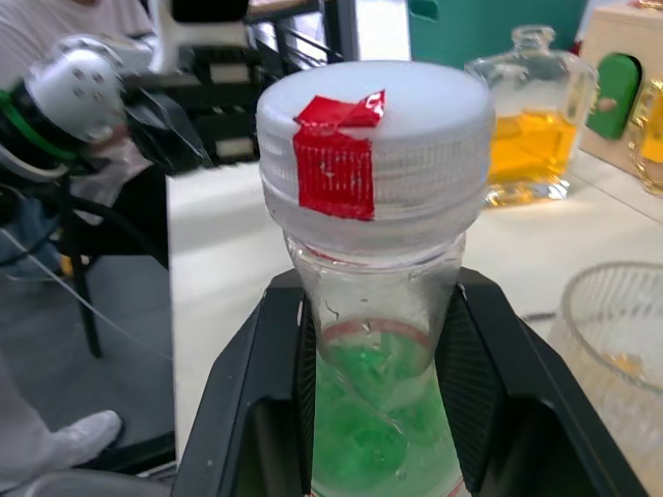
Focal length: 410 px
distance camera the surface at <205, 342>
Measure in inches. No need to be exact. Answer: Looks like 11 in.
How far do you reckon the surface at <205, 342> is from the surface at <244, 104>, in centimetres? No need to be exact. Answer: My estimate is 16 cm.
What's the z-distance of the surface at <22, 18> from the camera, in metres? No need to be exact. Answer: Close to 0.78 m.
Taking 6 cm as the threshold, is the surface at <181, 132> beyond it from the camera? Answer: Yes.
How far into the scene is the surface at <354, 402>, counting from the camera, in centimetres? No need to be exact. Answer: Close to 9 cm.
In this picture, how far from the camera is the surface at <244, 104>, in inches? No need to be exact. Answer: I'd estimate 8 in.
